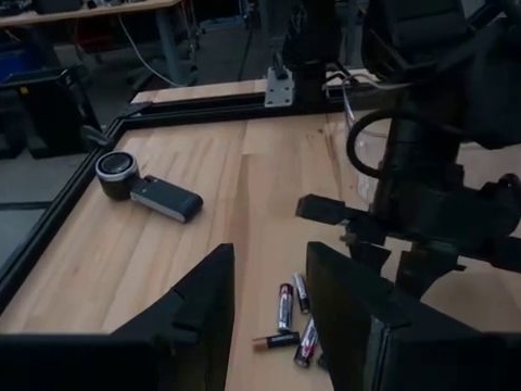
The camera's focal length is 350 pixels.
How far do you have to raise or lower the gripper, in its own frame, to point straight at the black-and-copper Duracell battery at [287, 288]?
It's 0.150 m down in the gripper's frame.
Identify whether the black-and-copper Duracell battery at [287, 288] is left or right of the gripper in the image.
I'd say right.
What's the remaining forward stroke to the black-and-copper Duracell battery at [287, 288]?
I'd say 0.205 m.
